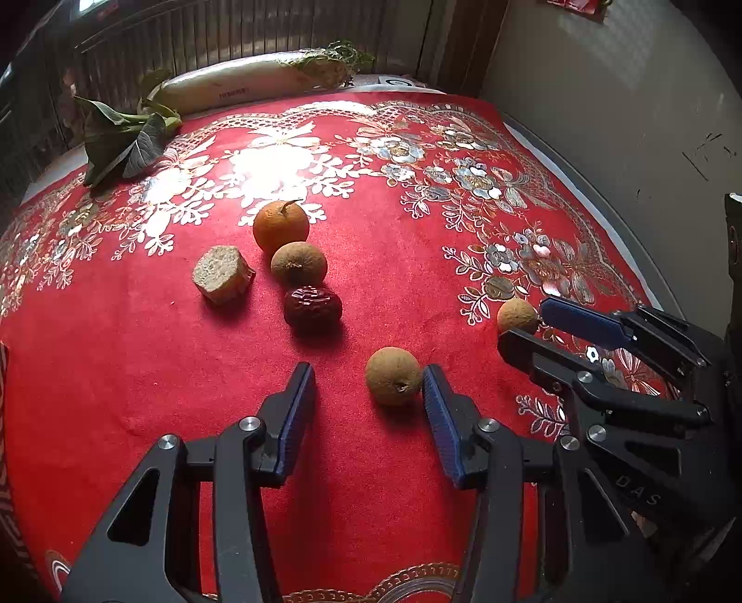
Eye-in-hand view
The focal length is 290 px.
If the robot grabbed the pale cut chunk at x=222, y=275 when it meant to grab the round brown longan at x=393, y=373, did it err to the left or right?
Left

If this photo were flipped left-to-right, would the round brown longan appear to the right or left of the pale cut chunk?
Left

